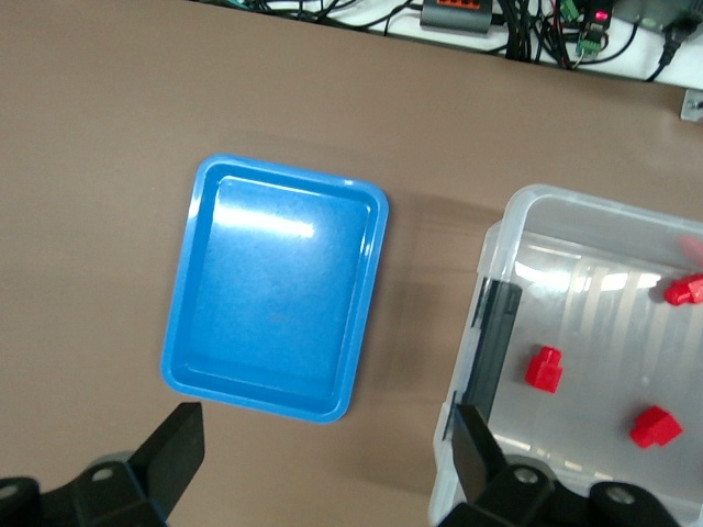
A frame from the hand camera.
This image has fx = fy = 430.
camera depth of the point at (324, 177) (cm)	57.0
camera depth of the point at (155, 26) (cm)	59.3
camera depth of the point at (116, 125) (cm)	59.9
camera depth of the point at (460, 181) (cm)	59.1
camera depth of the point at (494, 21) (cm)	57.5
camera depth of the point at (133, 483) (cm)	10.5
